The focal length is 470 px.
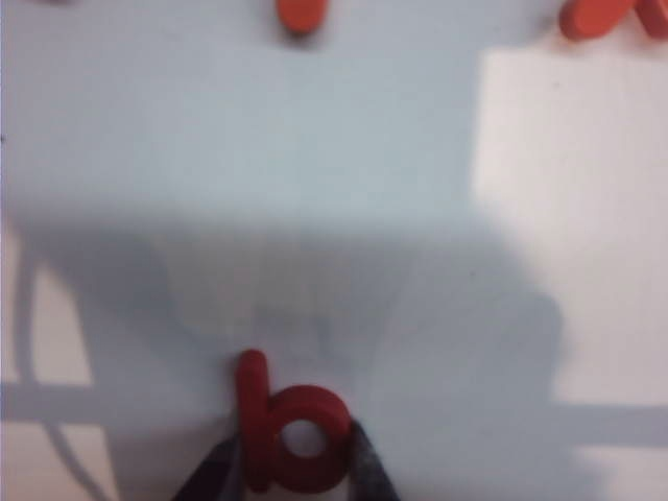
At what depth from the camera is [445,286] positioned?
88mm

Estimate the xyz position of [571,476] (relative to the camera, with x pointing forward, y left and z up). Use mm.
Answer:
(103, -50, -49)

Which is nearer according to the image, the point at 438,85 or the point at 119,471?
the point at 438,85

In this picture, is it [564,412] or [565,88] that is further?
[564,412]

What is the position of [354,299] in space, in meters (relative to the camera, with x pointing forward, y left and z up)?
(0.090, -0.003, -0.009)

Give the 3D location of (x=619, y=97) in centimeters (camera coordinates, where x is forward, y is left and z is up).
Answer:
(7.6, -4.4, 2.4)

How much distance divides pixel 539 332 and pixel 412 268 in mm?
28

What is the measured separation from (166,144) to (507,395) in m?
0.080

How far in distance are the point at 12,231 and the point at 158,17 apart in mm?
47

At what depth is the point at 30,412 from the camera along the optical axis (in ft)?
0.333

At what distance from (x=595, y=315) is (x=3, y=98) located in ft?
0.362

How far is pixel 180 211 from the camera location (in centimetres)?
8.4

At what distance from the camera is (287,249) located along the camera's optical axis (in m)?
0.086

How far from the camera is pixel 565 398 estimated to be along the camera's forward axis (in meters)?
0.096

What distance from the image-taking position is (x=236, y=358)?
0.095 m

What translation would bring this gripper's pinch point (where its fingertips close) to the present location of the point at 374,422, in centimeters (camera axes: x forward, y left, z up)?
(0.4, -1.6, 0.1)

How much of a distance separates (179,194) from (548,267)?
6.7 cm

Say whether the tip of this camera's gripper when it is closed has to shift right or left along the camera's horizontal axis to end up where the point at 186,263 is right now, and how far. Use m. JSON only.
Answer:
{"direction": "left", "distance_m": 0.019}

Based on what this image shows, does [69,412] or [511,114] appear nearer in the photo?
[511,114]

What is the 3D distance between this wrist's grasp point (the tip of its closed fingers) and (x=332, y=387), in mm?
12

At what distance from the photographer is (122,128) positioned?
80 millimetres

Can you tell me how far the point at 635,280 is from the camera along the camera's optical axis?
8.7 centimetres

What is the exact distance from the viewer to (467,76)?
0.075 metres

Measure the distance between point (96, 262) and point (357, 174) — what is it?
51 millimetres
